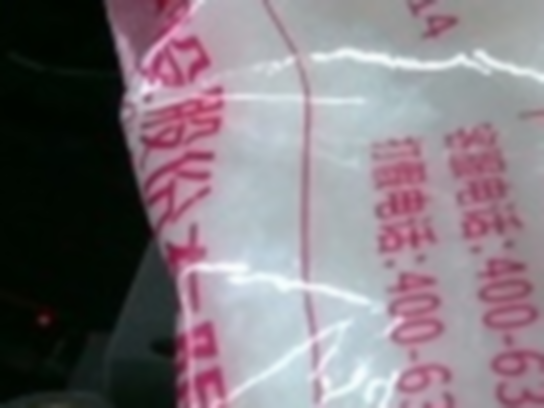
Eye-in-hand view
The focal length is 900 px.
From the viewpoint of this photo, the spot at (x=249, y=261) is 0.08 m away.
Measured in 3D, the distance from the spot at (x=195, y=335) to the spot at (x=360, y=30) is 0.03 m.
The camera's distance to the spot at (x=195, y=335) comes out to 0.08 m.
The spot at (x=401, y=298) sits 0.08 m from the camera.
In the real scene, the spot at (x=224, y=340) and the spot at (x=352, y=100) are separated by 0.03 m, point to point.
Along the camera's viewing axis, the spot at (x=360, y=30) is 0.09 m out.
